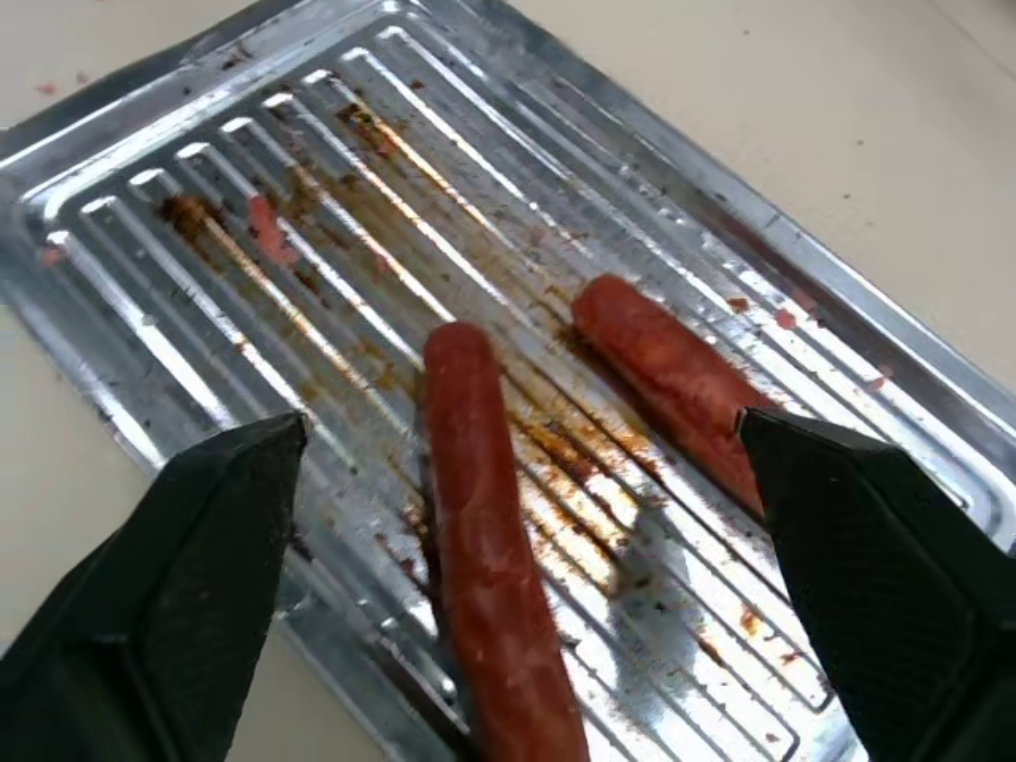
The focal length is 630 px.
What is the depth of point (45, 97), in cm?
16.0
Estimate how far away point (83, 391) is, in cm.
13.4
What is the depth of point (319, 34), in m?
0.179
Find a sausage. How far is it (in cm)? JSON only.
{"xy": [502, 631], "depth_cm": 10.9}
